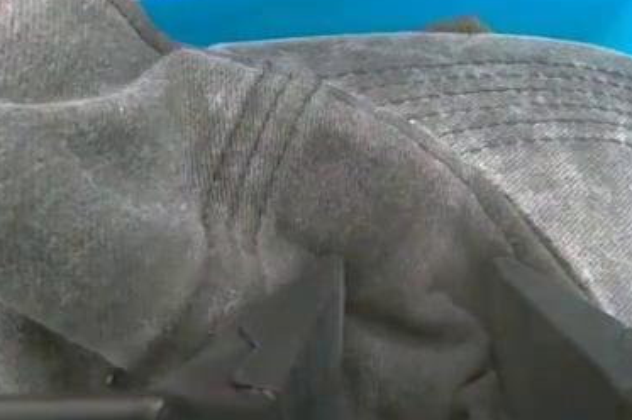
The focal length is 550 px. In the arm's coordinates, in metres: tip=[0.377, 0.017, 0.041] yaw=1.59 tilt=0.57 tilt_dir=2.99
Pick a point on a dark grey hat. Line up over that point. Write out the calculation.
Dark grey hat: at (388, 170)
Going straight down, the gripper lands at: (420, 280)
Offset right in the picture: about -0.009 m
Offset up in the picture: about 0.019 m
Picture right, in the arm's axes = (cos(yaw), sin(yaw)) = (cos(1.59), sin(1.59)) = (-0.019, 1.000)
Picture up, in the arm's axes = (-sin(yaw), cos(yaw)) = (-1.000, -0.019)
Move = offset right * picture right + offset up * picture up = -0.009 * (-0.019, 1.000) + 0.019 * (-1.000, -0.019) = (-0.019, -0.009) m
New position = tip + move = (0.377, 0.017) + (-0.019, -0.009) = (0.358, 0.008) m
Distance to move = sqrt((-0.019)^2 + (-0.009)^2) = 0.021 m
Lined up before moving (within 0.02 m)? 0.021 >= 0.02, so no
